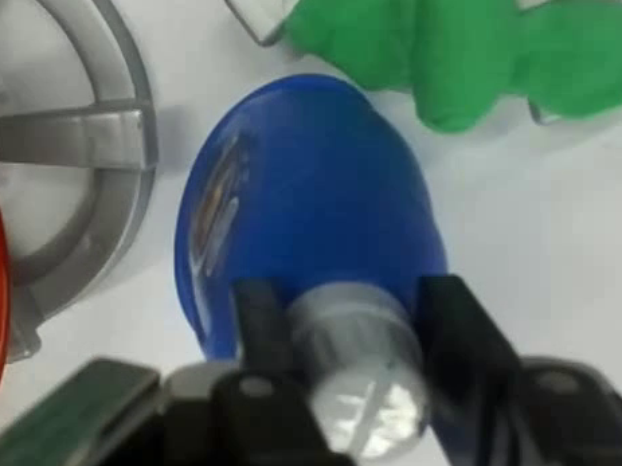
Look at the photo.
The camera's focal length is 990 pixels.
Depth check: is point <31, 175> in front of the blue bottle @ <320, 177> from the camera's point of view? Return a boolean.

false

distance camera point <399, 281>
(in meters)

Depth: 0.177 meters.

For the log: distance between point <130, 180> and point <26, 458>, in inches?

The distance is about 7.3 inches.

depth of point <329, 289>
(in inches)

Maybe 6.6 inches.

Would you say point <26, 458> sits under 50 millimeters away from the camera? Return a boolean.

false

